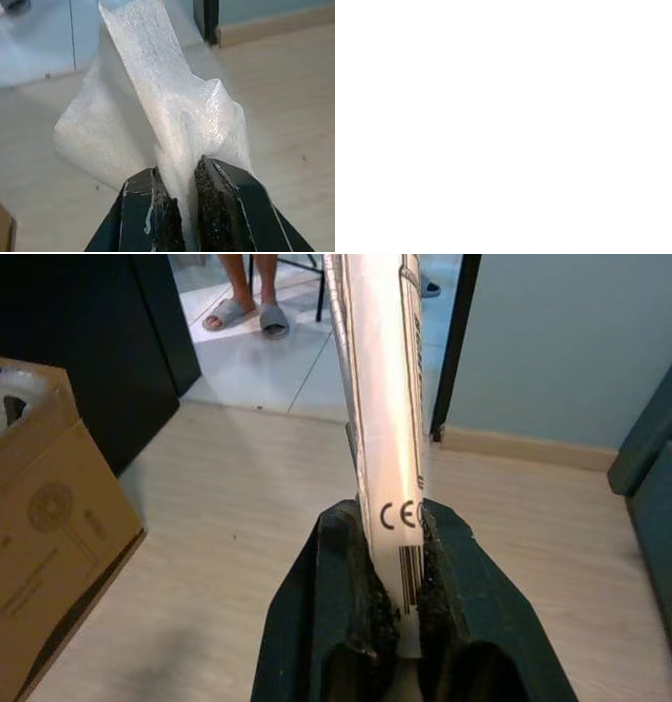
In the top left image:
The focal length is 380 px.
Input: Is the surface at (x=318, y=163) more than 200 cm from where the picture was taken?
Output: no
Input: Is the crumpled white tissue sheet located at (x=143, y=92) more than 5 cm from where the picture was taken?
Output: yes
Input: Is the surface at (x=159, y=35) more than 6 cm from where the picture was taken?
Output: yes
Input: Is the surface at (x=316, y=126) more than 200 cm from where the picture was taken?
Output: no
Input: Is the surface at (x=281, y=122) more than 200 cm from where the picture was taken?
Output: no
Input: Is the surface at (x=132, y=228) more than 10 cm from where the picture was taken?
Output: no
